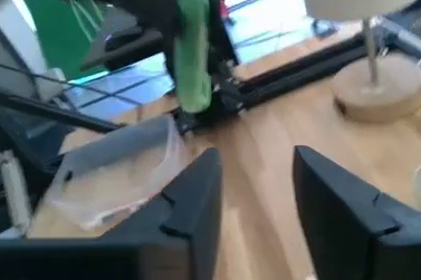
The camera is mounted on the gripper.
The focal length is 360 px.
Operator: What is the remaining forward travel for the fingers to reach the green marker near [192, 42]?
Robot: 3.9 centimetres
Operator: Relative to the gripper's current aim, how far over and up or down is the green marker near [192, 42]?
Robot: left: 2.4 centimetres and up: 2.8 centimetres
